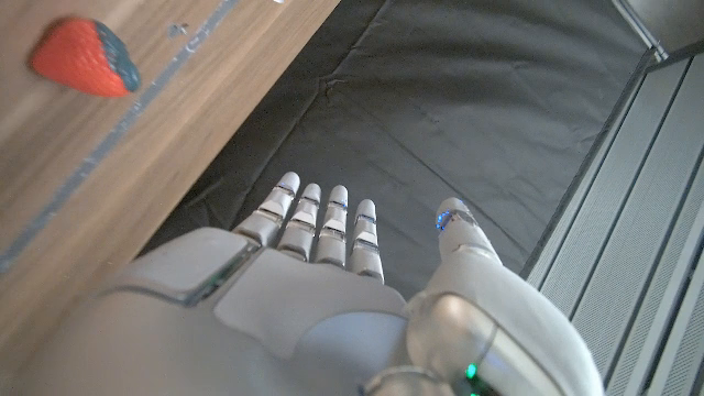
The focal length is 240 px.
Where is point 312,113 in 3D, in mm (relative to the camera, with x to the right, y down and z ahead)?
(-101, -199, 567)

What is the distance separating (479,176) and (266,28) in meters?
0.599

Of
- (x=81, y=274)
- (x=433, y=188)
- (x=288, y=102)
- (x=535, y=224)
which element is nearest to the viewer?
(x=81, y=274)

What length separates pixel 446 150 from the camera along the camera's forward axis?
0.657 m

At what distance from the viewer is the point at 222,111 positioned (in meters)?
0.403

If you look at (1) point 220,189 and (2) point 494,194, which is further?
(2) point 494,194

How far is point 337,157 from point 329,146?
0.029m

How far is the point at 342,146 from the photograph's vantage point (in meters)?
0.580

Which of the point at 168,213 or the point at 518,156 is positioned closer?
the point at 168,213

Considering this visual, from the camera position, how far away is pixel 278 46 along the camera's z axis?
44.2 cm

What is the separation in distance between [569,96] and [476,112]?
374mm

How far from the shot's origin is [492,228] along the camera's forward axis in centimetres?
70.1

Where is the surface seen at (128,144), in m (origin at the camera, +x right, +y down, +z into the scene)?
(-0.248, -0.062, 0.266)

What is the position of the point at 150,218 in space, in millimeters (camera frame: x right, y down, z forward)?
(-335, 17, 397)

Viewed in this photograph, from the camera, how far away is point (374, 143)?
60.2cm

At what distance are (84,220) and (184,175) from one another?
15.5 centimetres

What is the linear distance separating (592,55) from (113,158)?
49.74 inches

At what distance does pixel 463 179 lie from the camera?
0.671m

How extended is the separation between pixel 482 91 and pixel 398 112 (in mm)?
273

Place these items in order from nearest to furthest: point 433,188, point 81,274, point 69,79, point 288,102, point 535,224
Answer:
point 69,79 < point 81,274 < point 288,102 < point 433,188 < point 535,224

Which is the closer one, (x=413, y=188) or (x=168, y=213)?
(x=168, y=213)

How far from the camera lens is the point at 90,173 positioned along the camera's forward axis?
0.803 ft

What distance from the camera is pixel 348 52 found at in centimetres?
59.7
